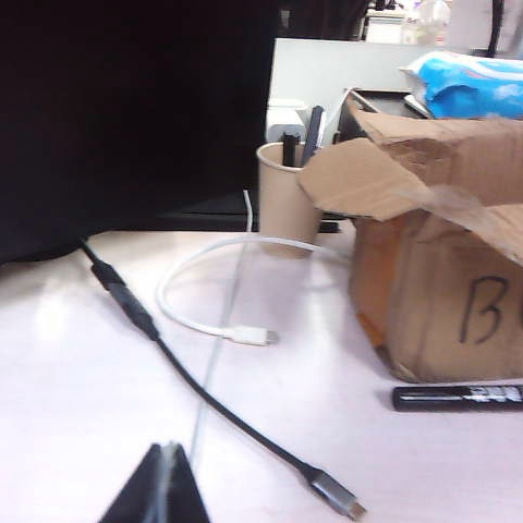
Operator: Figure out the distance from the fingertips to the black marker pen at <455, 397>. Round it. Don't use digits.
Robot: Twenty-six centimetres.
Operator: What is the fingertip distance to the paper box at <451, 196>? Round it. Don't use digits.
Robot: Twenty-one centimetres.
